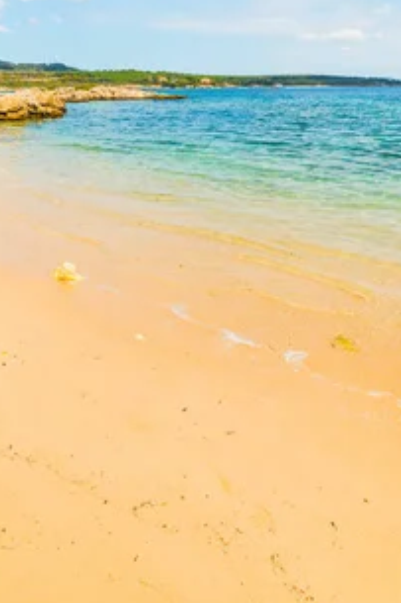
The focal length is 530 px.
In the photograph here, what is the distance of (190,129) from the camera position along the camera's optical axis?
40.2m

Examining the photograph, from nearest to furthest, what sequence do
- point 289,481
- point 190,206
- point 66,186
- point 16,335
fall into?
1. point 289,481
2. point 16,335
3. point 190,206
4. point 66,186

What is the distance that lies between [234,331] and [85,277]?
278 centimetres

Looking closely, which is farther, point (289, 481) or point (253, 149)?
point (253, 149)

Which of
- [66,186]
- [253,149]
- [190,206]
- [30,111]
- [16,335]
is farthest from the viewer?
[30,111]

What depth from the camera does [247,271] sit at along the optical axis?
9.18 m

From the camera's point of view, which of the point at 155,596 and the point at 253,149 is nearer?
the point at 155,596

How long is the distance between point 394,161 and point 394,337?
17.6m

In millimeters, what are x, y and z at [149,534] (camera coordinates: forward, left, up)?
(3798, 362, -1531)

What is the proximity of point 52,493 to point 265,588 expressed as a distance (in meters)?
1.57

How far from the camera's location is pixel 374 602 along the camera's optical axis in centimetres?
355

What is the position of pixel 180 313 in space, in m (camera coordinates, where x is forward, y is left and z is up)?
(7.39, 0.29, -0.13)

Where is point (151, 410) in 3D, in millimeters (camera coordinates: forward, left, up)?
(5177, 482, -991)

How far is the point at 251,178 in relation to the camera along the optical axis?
18.3 m

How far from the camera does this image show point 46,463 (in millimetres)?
4300

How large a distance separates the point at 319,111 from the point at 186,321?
6008 cm

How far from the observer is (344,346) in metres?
6.78

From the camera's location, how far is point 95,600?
3310mm

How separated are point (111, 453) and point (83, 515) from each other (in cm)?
69

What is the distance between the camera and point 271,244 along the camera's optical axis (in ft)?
35.1

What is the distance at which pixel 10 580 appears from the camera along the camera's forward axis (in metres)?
3.33

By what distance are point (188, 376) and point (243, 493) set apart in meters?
1.74

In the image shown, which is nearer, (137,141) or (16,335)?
(16,335)
